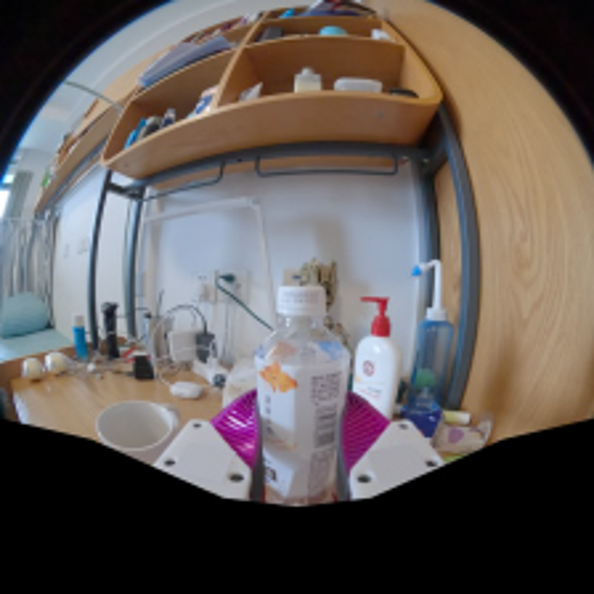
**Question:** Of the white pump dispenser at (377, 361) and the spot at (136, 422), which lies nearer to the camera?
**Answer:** The spot at (136, 422) is closest.

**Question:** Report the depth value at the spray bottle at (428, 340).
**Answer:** Estimated at 0.289 m.

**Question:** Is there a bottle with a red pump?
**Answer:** Yes, a white bottle with a red pump stands on the desk.

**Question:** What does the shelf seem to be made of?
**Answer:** The shelf seems to be made of wood.

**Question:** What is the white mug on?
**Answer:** The white mug is on the wooden desk.

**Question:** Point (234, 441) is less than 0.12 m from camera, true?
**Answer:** Yes

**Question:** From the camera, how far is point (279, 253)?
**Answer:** It's about 0.555 m away.

